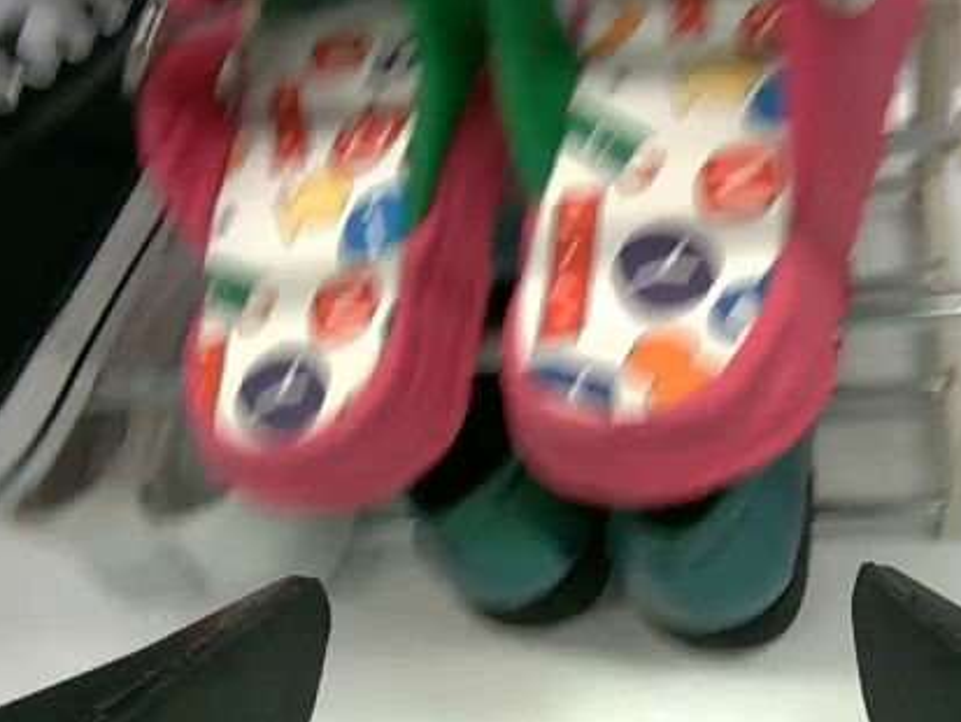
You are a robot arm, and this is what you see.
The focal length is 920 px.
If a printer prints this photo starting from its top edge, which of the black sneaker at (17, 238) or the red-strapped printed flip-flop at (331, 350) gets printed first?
The black sneaker
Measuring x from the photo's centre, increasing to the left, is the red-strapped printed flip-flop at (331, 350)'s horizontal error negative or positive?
Positive
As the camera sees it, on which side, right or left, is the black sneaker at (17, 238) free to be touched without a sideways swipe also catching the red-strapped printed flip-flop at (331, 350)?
Left
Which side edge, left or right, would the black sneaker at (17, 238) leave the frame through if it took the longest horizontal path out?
Right
